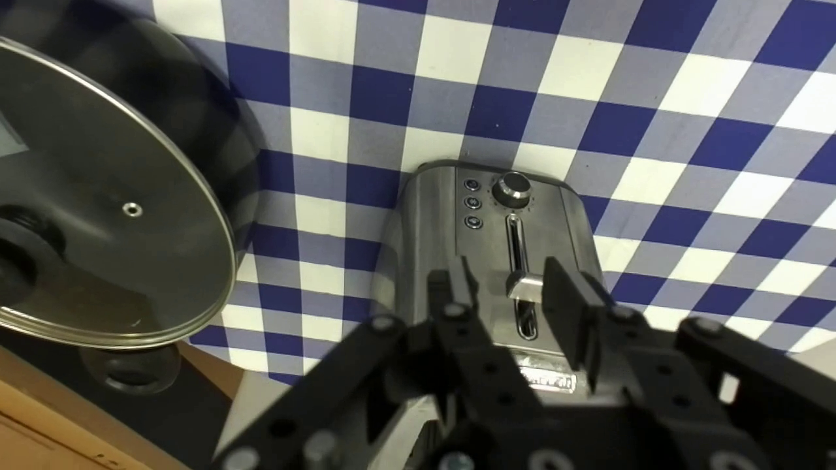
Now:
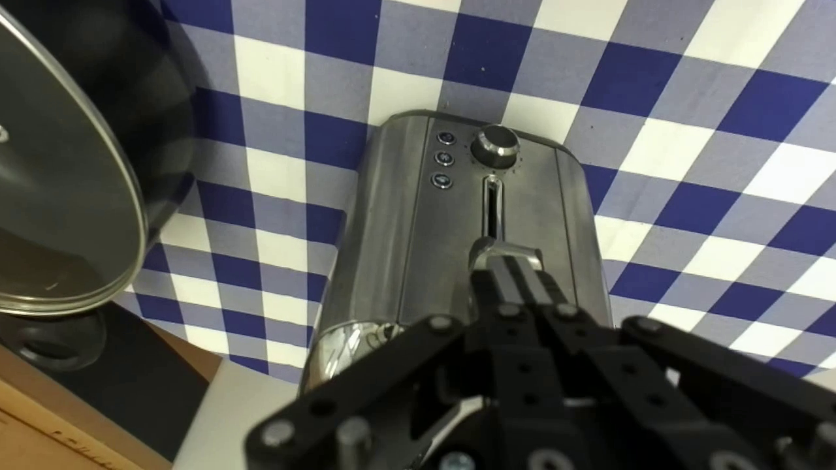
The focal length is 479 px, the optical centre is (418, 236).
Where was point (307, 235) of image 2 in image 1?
[345, 264]
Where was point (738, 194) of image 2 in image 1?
[709, 213]
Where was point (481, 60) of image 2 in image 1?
[495, 118]
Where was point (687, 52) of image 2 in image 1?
[660, 107]
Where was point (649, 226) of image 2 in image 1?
[638, 242]
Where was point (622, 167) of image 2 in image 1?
[613, 196]
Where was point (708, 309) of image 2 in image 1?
[692, 308]
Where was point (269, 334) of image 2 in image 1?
[306, 352]
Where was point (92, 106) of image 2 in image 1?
[207, 185]
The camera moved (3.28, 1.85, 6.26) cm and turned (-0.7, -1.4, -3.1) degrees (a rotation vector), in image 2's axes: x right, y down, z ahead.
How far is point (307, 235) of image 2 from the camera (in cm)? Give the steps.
Same point in image 1: (345, 264)
Lens distortion: small
With the camera's turn undone = (345, 264) rotated by (0.7, 1.4, 3.1) degrees = (356, 254)
Shift in x = 356 - 307 = 49 px
Pixels from centre = 356 - 418 = -62 px
Depth = (focal length × move right - pixels from centre × move ahead) / shift = (479 × 3.28 - (-62) × 6.26) / 49 = (1571.12 - (-388.12)) / 49 = 1959.24 / 49 = 40.0 cm
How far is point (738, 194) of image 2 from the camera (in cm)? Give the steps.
Same point in image 1: (709, 213)
Lens distortion: small
With the camera's turn undone = (709, 213) rotated by (0.7, 1.4, 3.1) degrees = (726, 223)
Shift in y = 223 - 194 = 29 px
Pixels from centre = 223 - 236 = -13 px
Depth = (focal length × move down - pixels from centre × move ahead) / shift = (479 × 1.85 - (-13) × 6.26) / 29 = (886.15 - (-81.38)) / 29 = 967.53 / 29 = 33.4 cm
